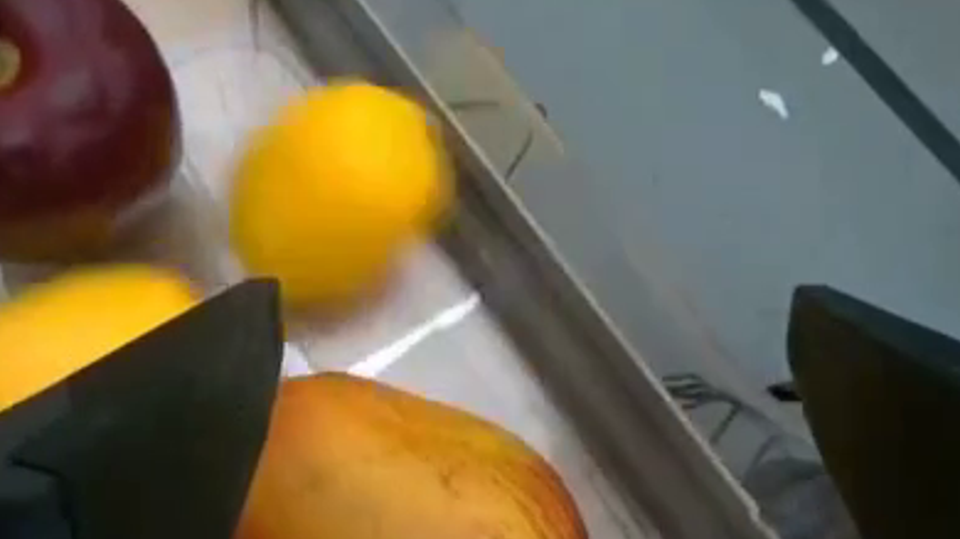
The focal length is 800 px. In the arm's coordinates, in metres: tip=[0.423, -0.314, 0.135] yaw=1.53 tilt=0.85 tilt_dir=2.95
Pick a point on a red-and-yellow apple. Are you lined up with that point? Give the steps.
Red-and-yellow apple: at (392, 495)
Spot straight below the gripper: (464, 415)
Offset right in the picture ≈ -0.015 m
Offset up in the picture ≈ -0.018 m
Picture right, in the arm's axes = (cos(yaw), sin(yaw)) = (cos(1.53), sin(1.53)) = (0.041, 0.999)
Picture up, in the arm's axes = (-sin(yaw), cos(yaw)) = (-0.999, 0.041)
Move = offset right × picture right + offset up × picture up = -0.015 × (0.041, 0.999) + (-0.018) × (-0.999, 0.041) = (0.017, -0.016) m
New position = tip + move = (0.423, -0.314) + (0.017, -0.016) = (0.440, -0.330) m
Distance to move = √(0.017² + (-0.016)²) = 0.023 m
Lined up (within 0.02 m)? 0.023 ≥ 0.02, so no
